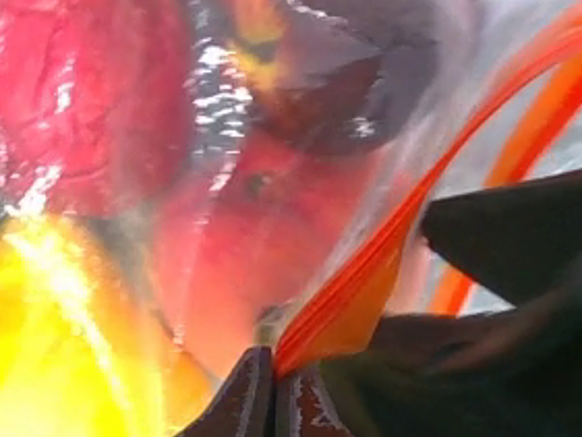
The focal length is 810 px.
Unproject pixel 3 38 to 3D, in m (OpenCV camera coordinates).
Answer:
(-0.071, -0.044, 0.206)

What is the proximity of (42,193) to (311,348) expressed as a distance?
10.9cm

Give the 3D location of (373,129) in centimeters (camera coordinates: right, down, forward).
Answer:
(2.6, -2.8, 25.8)

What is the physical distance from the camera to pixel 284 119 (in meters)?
0.25

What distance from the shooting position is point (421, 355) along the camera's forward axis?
0.433 feet

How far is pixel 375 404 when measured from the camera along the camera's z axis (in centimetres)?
14.5

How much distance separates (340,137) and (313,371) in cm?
13.2

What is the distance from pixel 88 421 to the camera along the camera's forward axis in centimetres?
21.8

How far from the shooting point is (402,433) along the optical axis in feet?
0.46

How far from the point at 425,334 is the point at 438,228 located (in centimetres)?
7.4

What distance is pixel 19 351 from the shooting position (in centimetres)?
21.4

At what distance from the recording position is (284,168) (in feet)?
0.81

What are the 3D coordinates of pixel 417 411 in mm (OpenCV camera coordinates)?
(21, 32, 134)

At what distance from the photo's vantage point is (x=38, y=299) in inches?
8.45

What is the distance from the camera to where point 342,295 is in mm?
138
